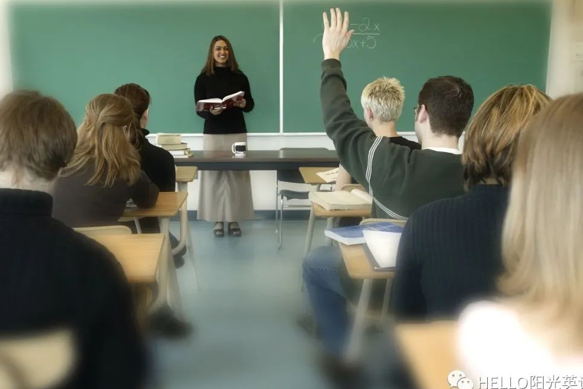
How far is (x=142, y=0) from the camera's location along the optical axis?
4761 millimetres

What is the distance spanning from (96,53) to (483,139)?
4221 mm

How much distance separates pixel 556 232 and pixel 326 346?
183 cm

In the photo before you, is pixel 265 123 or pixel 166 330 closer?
pixel 166 330

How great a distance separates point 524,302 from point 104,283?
77cm

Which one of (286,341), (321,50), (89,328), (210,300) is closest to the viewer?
(89,328)

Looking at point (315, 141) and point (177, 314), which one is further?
point (315, 141)

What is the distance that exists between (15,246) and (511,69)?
4.83 metres

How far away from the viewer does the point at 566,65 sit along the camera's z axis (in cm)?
498

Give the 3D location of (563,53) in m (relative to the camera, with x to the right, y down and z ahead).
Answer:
(2.45, -1.27, 4.97)

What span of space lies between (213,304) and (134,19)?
2857mm

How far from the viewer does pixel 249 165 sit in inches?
155

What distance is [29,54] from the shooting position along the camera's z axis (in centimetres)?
480

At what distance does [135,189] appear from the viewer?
7.88 feet

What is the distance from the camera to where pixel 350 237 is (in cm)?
185

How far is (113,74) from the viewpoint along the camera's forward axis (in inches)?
191

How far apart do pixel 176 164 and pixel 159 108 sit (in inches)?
50.1

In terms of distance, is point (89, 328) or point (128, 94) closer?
point (89, 328)

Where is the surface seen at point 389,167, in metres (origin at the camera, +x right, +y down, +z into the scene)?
(0.32, -0.09, 1.78)

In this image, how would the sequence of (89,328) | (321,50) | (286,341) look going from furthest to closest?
1. (321,50)
2. (286,341)
3. (89,328)

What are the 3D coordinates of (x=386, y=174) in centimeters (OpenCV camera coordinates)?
(31, -6, 180)

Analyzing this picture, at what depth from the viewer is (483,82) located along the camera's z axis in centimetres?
498

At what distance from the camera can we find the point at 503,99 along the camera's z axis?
1.41 metres
